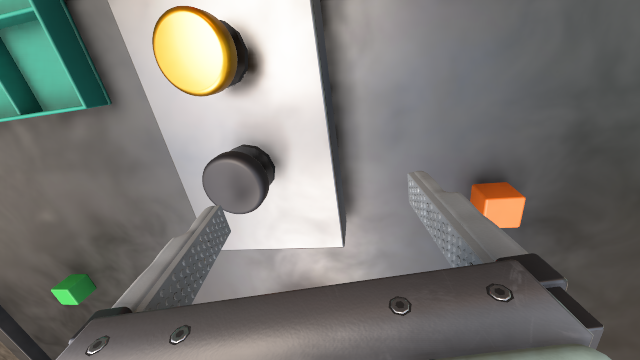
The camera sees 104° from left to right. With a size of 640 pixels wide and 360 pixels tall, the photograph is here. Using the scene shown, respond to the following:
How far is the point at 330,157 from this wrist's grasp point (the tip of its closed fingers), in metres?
0.045

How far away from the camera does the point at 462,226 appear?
3.68 inches

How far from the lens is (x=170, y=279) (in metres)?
0.100

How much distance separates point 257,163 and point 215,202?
41 mm

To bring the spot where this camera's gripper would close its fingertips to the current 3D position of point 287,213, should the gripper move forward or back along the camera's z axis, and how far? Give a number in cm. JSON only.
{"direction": "forward", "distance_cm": 5.7}

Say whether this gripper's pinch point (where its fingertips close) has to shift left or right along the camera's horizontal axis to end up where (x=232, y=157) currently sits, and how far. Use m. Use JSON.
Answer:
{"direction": "left", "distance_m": 0.052}

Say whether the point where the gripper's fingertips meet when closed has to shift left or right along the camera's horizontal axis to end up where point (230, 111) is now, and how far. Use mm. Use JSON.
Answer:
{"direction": "left", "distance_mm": 60}

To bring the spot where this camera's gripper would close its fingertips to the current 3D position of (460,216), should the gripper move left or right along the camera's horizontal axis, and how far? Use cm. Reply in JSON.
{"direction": "right", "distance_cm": 5.8}

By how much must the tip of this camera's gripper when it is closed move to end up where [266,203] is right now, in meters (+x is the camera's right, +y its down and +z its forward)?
(-0.041, 0.005, 0.055)

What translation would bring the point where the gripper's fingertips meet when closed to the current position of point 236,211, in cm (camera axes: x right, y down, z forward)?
(-5.4, 0.8, 2.2)

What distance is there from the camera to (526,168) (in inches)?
8.12

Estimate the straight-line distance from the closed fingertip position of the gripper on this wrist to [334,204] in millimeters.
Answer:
50

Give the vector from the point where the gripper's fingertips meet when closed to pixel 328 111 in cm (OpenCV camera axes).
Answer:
(0.9, -6.2, 2.4)

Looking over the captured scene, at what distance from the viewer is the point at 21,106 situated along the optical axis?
22.4cm

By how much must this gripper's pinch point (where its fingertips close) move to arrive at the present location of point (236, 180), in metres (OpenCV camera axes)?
(-0.051, -0.014, 0.011)

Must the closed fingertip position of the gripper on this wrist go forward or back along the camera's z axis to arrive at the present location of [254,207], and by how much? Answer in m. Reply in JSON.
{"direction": "forward", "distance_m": 0.019}

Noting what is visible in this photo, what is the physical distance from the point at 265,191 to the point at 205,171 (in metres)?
0.040

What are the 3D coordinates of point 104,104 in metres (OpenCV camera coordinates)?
(-0.191, -0.067, 0.223)

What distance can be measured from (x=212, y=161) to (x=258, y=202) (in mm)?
39

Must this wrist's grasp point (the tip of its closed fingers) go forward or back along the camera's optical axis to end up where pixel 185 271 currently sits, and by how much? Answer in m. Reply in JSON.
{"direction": "back", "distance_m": 0.042}
